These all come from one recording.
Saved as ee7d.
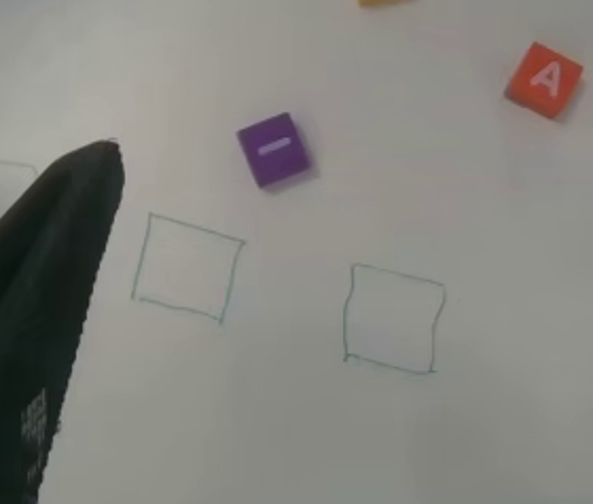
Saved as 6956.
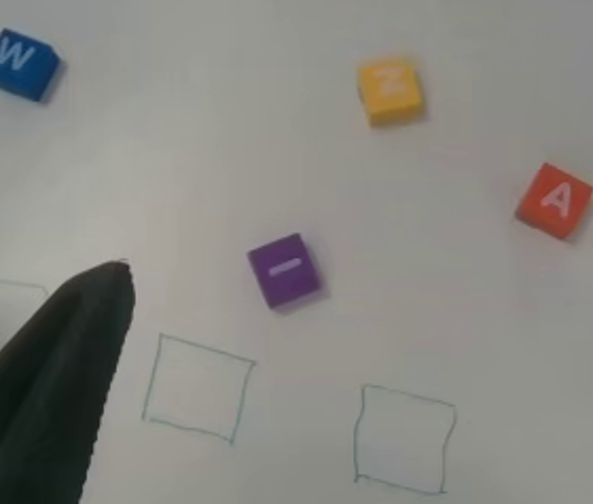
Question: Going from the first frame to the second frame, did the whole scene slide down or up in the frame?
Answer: down

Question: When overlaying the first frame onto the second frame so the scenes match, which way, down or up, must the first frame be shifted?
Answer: down

